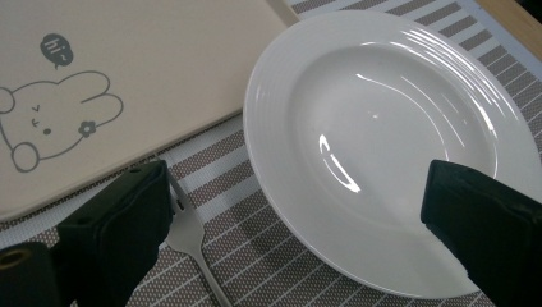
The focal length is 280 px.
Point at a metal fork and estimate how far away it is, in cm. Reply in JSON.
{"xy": [185, 236], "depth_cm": 17.0}
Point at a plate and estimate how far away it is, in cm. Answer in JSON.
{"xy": [373, 100], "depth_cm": 22.8}
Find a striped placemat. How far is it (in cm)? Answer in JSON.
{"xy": [271, 274], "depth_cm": 17.0}
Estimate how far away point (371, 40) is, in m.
0.225
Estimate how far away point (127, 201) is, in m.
0.068
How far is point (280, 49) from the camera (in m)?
0.201
